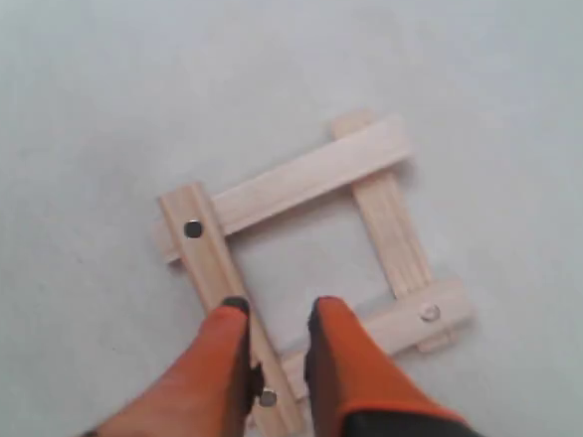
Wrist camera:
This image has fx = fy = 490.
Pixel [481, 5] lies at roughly 211 millimetres from the camera.
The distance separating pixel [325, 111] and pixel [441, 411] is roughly 153 millimetres.
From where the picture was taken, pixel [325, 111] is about 207 millimetres away.
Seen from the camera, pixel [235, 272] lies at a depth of 204 millimetres.
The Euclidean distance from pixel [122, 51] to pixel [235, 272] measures 102 millimetres.
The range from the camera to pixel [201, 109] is 203 millimetres.
